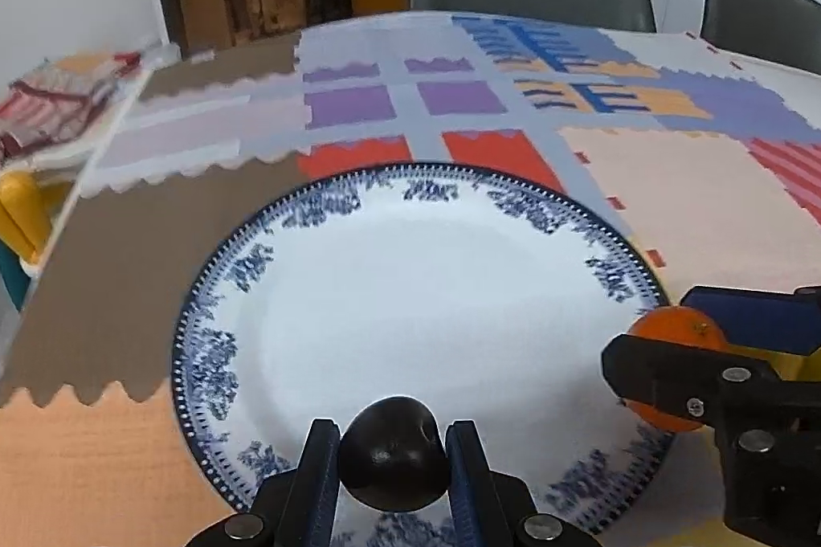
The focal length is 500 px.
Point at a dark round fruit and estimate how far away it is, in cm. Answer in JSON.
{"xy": [394, 462], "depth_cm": 10.5}
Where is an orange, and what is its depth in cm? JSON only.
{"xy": [677, 327], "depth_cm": 13.8}
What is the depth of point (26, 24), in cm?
100.5
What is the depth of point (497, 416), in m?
0.182
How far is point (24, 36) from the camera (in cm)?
102.9
